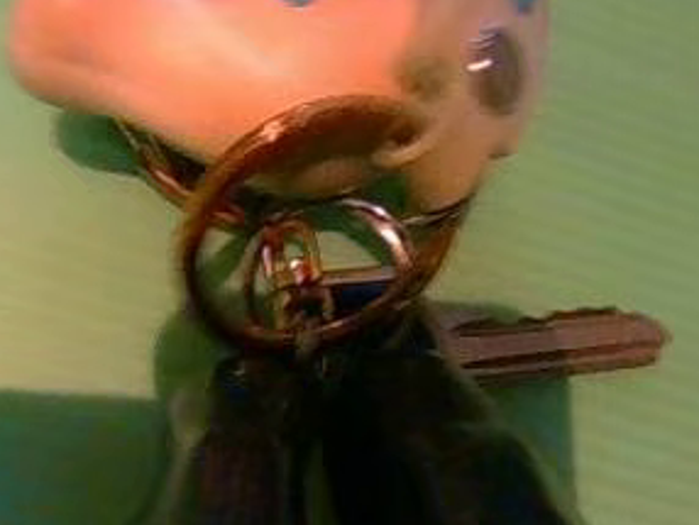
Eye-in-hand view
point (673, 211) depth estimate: 12.5 centimeters
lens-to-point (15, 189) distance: 10.4 centimeters
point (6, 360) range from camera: 9.9 centimeters
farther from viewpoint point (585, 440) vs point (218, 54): point (585, 440)
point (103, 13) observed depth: 9.1 centimeters
